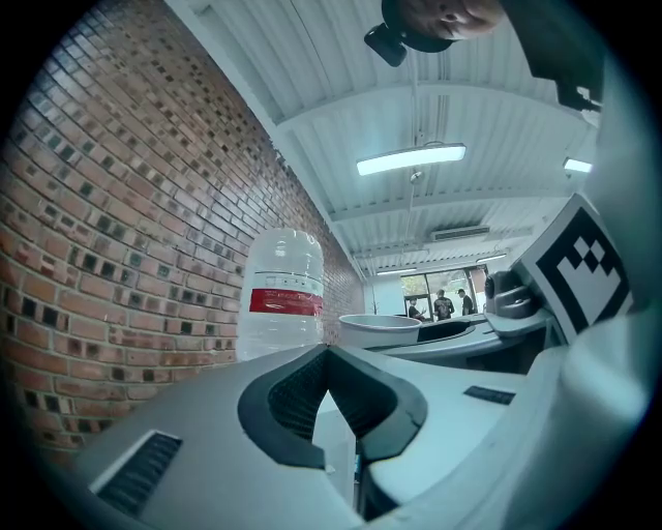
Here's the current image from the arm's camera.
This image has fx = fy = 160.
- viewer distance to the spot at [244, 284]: 15 inches
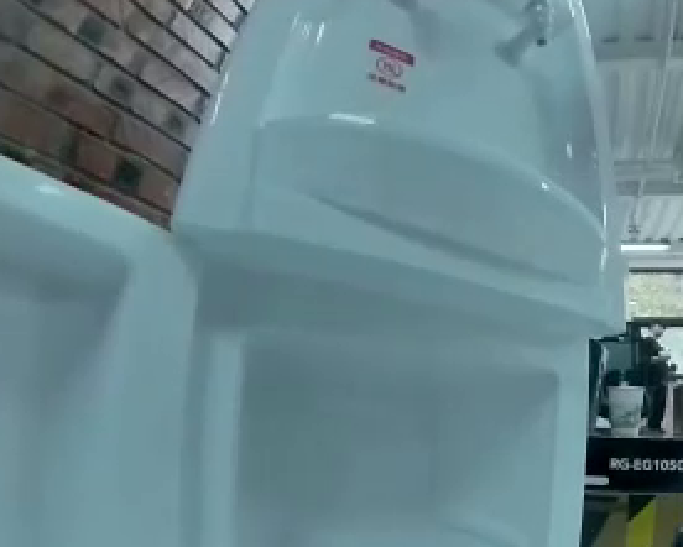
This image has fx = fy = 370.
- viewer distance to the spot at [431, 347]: 9 inches
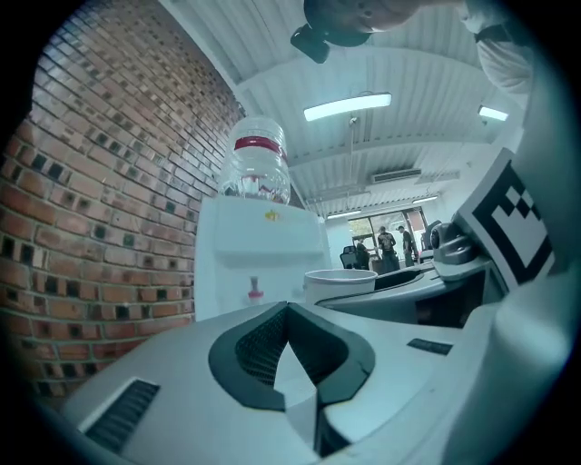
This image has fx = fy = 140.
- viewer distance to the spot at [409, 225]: 165 inches
